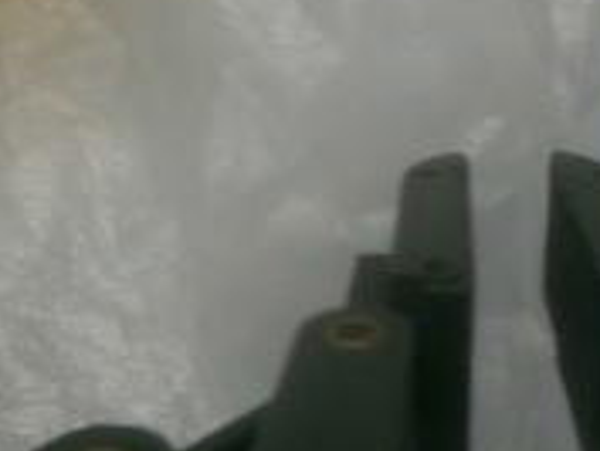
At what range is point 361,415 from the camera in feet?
0.202

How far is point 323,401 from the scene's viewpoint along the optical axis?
0.209 feet

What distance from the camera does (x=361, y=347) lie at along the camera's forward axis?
7.0 cm

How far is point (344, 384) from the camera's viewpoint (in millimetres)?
66

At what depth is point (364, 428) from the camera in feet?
0.197
